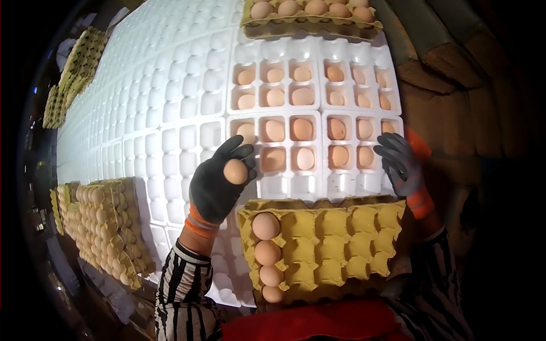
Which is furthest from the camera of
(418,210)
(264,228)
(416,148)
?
(416,148)

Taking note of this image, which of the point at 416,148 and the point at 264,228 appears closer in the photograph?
the point at 264,228

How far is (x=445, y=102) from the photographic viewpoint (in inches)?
32.60

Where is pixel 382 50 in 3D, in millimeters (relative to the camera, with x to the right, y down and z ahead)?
(221, -299, 297)

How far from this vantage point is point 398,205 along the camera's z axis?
248 mm

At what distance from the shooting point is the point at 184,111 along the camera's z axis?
320mm

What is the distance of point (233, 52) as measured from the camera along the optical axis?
305 millimetres

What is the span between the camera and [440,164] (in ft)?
3.216

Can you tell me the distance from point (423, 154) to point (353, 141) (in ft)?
3.870

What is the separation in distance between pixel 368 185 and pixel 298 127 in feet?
0.682

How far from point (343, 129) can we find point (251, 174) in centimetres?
20.5

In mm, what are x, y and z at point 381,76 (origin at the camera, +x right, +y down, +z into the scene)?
(221, -238, 333)

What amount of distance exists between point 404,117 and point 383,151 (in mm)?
1127

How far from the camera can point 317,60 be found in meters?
0.305

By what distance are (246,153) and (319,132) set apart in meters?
0.138

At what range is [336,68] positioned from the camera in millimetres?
320

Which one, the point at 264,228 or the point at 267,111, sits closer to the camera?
the point at 264,228

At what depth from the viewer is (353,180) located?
0.329 meters

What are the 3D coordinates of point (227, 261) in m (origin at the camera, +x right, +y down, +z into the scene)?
(-0.145, 0.201, 0.353)

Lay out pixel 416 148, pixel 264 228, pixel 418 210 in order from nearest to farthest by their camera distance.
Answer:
pixel 264 228 → pixel 418 210 → pixel 416 148

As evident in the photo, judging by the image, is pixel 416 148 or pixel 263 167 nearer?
pixel 263 167

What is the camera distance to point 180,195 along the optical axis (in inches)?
13.46

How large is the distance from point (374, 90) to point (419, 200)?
0.792 ft
